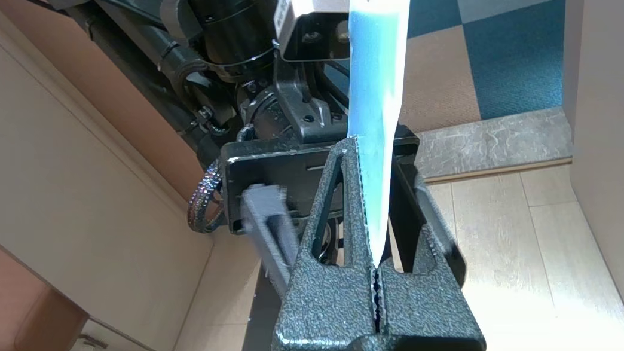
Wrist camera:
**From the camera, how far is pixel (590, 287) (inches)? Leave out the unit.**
33.6

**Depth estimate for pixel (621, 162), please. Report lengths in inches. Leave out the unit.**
26.2

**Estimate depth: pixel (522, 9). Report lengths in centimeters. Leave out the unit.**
161.8

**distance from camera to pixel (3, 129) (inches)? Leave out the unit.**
32.9

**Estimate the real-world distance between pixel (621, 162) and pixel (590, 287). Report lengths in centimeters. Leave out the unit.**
34.4

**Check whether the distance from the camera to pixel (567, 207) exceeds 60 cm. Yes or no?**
Yes.

